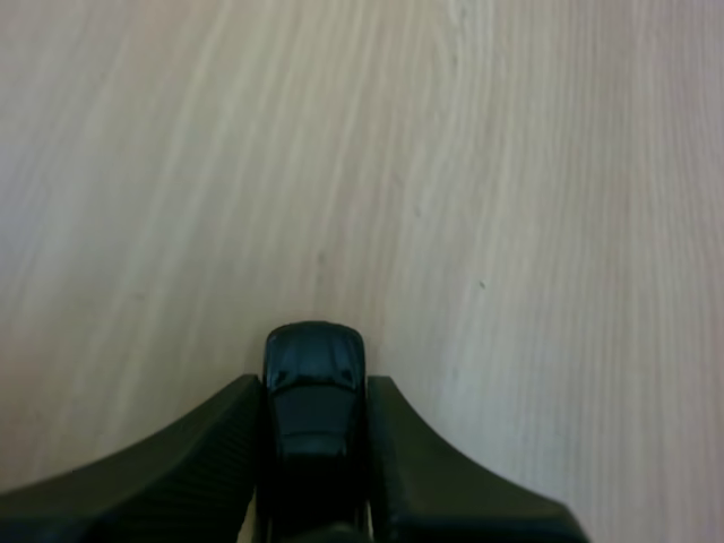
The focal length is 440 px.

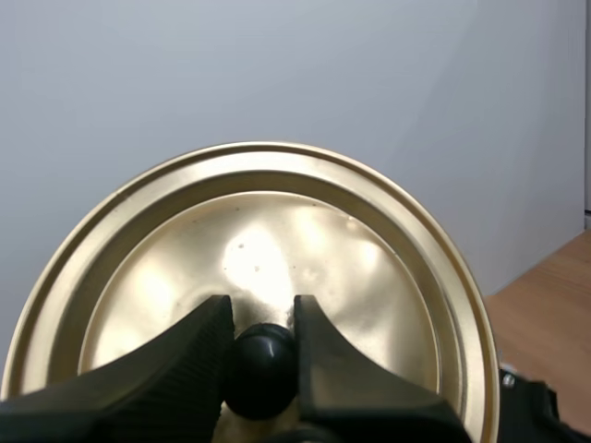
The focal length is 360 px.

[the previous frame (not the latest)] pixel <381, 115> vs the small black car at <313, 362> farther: Pixel <381, 115>.
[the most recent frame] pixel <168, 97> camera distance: 0.353 m.
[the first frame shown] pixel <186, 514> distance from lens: 0.068 m.
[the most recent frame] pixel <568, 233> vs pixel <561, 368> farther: Pixel <568, 233>.
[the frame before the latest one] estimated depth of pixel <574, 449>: 0.132 m.
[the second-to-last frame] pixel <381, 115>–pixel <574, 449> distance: 0.123 m.
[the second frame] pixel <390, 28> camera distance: 0.432 m.
